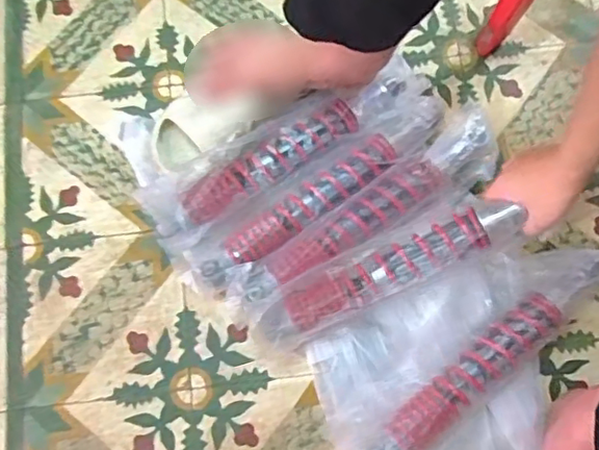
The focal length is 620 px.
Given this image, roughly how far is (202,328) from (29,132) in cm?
34.6

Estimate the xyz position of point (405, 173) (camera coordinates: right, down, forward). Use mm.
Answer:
(128, -63, 753)

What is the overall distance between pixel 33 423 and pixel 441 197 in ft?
1.834

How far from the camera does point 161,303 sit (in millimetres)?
760

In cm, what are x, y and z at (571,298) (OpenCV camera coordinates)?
(32.0, 8.6, 73.0)

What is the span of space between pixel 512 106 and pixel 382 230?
26.0 centimetres

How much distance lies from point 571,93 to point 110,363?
692 millimetres

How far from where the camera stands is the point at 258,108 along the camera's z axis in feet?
2.485

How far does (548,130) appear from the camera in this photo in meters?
0.814

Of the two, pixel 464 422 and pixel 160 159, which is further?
pixel 160 159

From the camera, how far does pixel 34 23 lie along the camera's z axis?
85.9cm

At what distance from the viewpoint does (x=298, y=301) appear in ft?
2.224

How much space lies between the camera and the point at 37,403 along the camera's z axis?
2.398 feet

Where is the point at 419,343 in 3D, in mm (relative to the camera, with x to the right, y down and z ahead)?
(143, 140, 736)

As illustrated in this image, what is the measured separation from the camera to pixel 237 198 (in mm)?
747

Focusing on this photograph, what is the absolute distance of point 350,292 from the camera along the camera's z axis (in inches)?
27.10

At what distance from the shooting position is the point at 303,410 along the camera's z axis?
731 millimetres

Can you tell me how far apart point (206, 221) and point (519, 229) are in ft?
1.172

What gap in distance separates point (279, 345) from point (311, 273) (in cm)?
9.9

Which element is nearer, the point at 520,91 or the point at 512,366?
the point at 512,366
